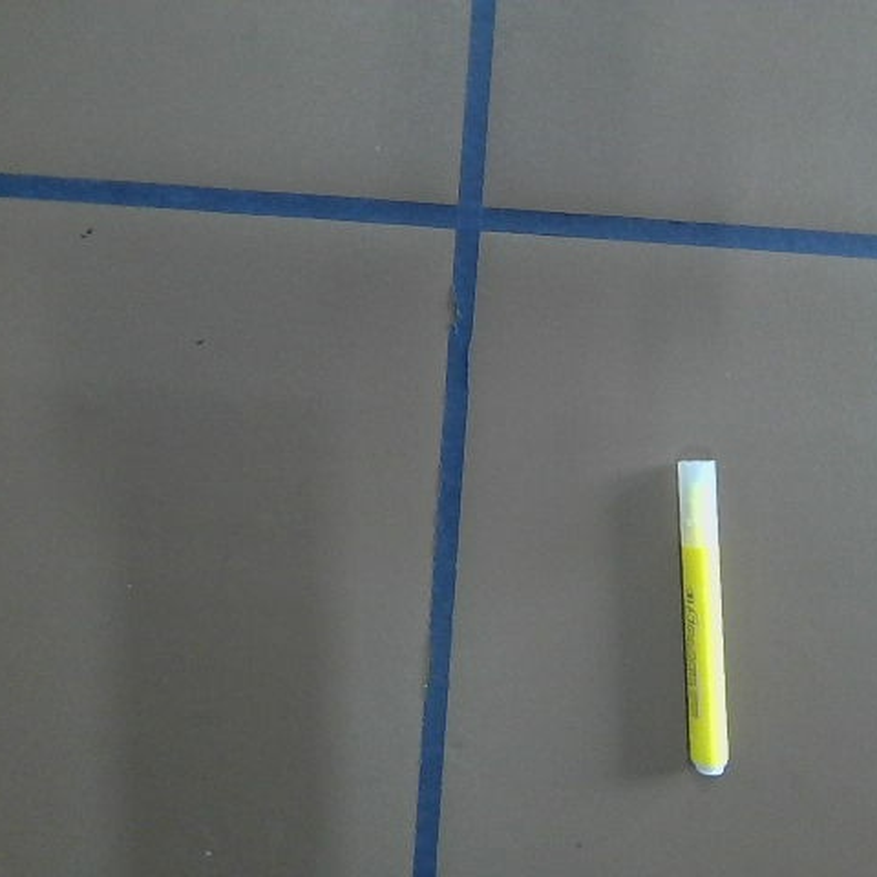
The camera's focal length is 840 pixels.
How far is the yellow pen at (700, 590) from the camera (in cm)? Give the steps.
Actual size ≈ 13.4 cm
Endpoints: (695, 460), (709, 776)
Size in pixels = √((709 − 695)² + (776 − 460)²) = 316 px
Distance = focal length × actual size ÷ size in pixels = 840 × 13.4 ÷ 316 = 35.6 cm
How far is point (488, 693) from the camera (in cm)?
36.4
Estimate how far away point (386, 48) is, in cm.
35.7
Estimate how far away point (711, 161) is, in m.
0.362
